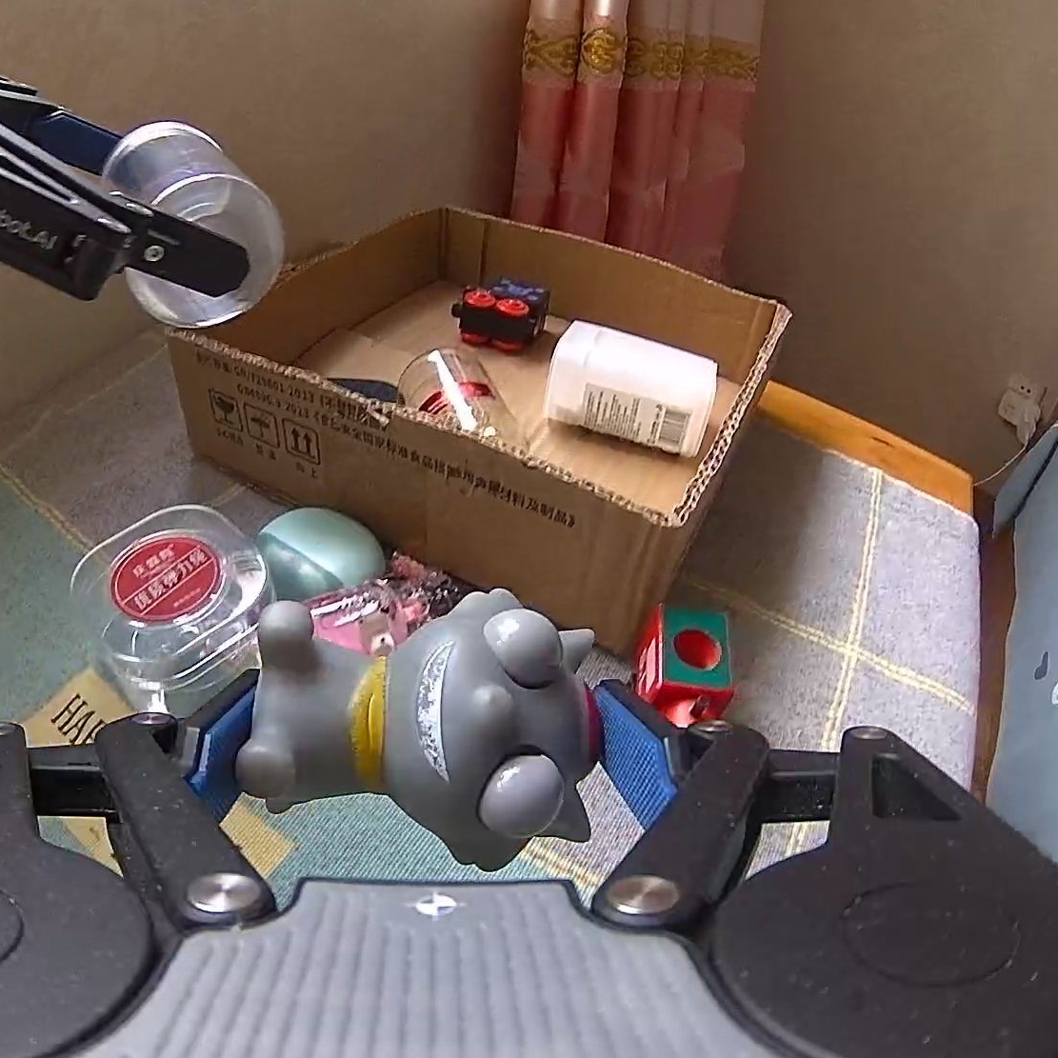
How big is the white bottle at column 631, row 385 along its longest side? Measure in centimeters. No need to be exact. roughly 8cm
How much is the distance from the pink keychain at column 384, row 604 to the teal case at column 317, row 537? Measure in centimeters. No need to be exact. roughly 5cm
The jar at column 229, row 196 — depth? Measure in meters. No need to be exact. roughly 0.20m
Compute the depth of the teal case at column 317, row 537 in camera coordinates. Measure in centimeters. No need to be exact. roughly 30cm
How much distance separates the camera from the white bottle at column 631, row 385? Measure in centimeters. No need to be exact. roughly 34cm
